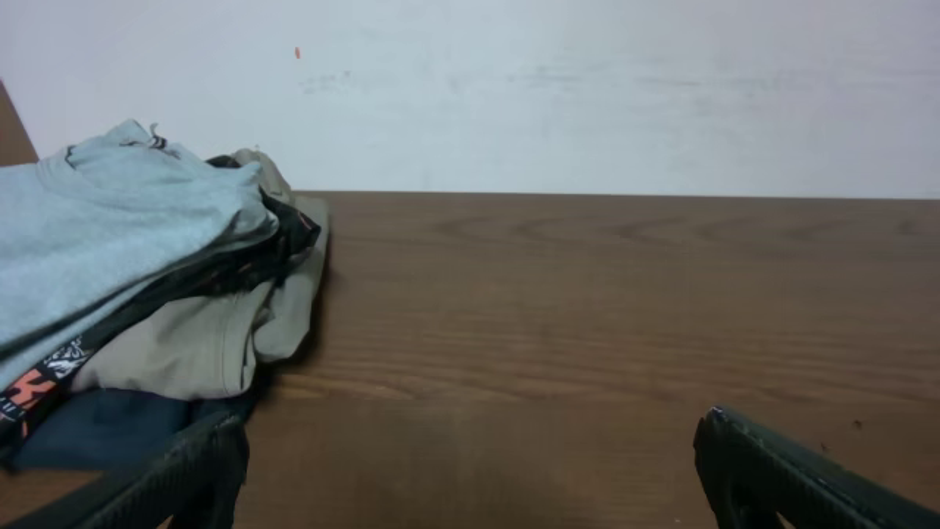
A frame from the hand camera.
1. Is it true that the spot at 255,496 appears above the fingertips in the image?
Nope.
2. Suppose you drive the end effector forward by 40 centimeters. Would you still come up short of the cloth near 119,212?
nope
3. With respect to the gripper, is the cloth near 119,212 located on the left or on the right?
Going by the photo, left.
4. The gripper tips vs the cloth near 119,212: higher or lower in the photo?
In the photo, the gripper tips appear lower than the cloth near 119,212.
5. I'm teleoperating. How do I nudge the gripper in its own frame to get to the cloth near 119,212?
You'd move 21.1 centimeters to the left, 2.4 centimeters down and 19.6 centimeters forward.
